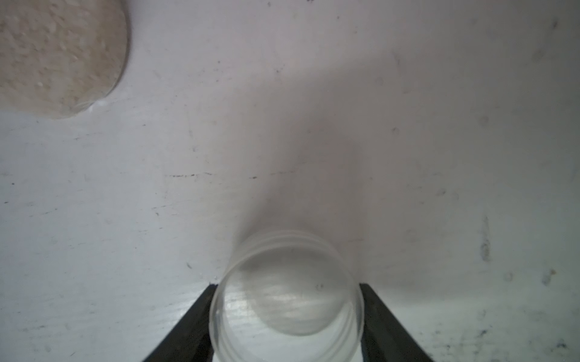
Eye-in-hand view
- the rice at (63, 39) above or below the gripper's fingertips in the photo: above
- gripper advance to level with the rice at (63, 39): 3 cm
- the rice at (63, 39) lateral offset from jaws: left by 9 cm
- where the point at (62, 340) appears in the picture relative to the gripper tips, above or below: below
